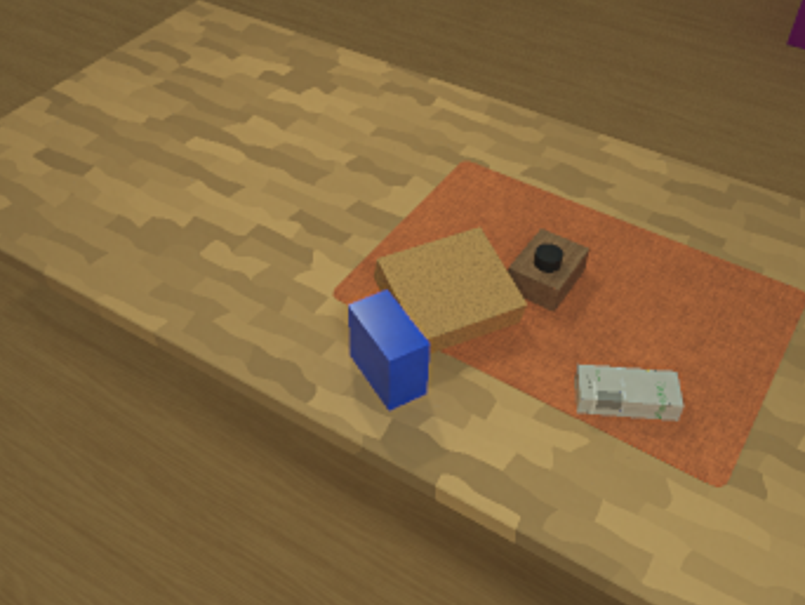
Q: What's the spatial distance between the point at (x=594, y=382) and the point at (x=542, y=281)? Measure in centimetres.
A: 15.3
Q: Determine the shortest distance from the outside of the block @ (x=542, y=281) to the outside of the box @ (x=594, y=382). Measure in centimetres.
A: 10.6
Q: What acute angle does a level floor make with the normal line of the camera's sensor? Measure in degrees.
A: 46
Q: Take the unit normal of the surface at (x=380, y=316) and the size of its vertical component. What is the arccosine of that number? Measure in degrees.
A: 0
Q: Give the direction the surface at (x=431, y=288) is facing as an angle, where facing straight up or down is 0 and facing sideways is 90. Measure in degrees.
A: 13
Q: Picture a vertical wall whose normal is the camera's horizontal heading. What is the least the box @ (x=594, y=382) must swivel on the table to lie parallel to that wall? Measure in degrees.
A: 4
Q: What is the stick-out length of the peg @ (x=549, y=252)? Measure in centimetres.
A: 1.8
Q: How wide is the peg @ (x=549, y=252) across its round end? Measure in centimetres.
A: 3.4
